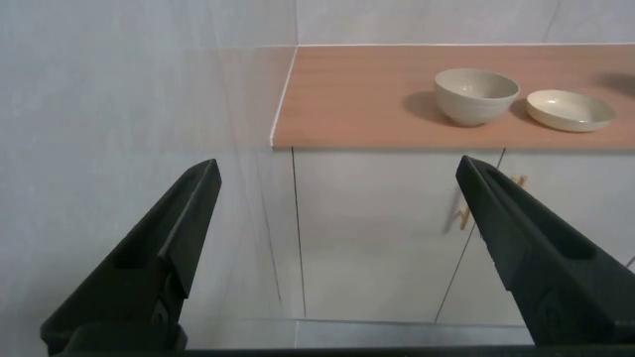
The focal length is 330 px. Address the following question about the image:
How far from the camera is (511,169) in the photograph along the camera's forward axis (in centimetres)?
59.5

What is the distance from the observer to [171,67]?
21.8 centimetres

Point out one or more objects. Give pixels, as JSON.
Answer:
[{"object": "bowl", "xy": [476, 94]}]

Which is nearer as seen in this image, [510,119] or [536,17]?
[510,119]

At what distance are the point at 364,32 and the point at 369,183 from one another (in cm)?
56.6

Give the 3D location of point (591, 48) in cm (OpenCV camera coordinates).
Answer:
(83.2, -40.2, 97.5)

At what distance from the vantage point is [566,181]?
0.618 m

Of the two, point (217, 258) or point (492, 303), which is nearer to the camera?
point (217, 258)

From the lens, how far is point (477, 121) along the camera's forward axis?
0.554m

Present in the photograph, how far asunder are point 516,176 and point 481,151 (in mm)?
102

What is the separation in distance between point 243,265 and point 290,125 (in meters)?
0.265

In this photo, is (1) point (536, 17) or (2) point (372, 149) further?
(1) point (536, 17)

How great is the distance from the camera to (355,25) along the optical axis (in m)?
0.946

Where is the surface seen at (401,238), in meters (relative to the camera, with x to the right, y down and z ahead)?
(0.187, 0.129, 0.722)

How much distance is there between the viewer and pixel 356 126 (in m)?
0.567

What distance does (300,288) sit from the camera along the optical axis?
857 millimetres

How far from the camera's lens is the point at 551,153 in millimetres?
572

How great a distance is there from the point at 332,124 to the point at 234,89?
0.248 m
